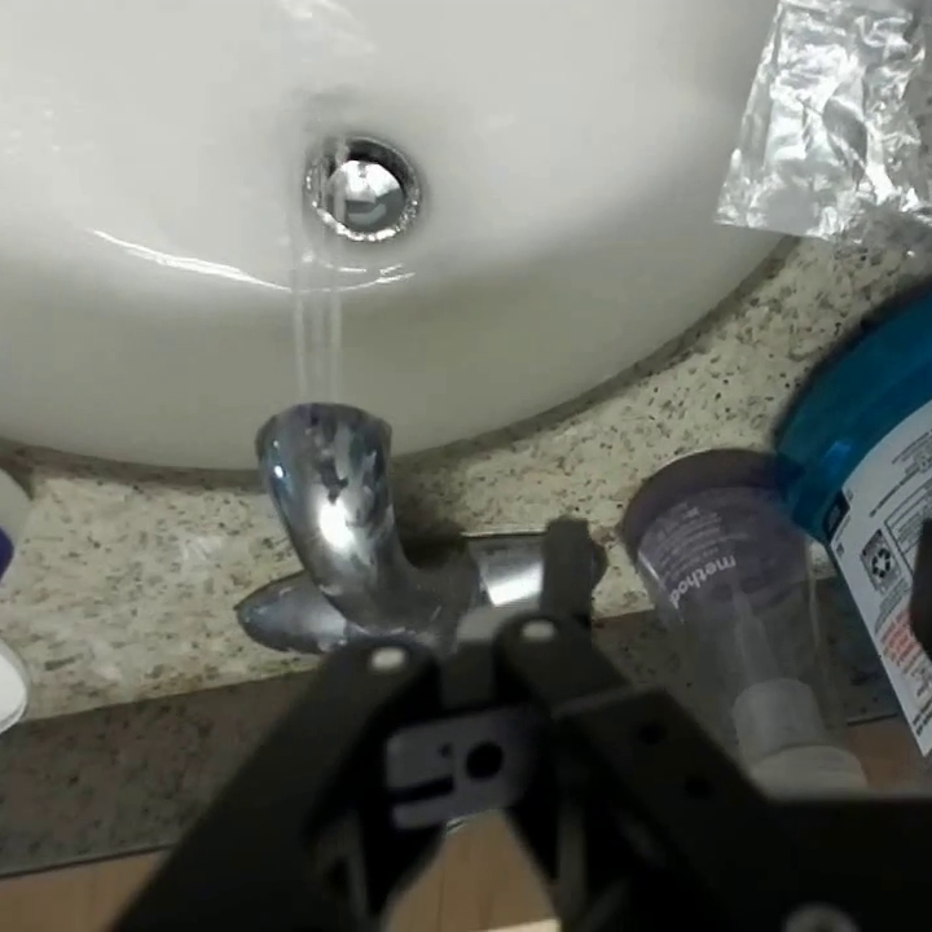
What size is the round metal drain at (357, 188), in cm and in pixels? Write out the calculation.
Physical size: about 5.0 cm
Opposite edges: (304, 188), (420, 188)
Apparent size = 420 - 304 = 116 px
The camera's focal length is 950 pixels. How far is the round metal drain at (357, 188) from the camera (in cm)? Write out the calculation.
Distance from the camera = focal length * physical size / apparent size = 950 * 5.0 / 116 = 40.9 cm
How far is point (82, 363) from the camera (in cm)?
37.0
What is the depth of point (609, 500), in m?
0.401
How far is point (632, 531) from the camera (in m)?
0.400
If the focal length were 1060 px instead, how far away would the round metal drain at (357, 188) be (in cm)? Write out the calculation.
Distance from the camera = focal length * physical size / apparent size = 1060 * 5.0 / 116 = 45.7 cm
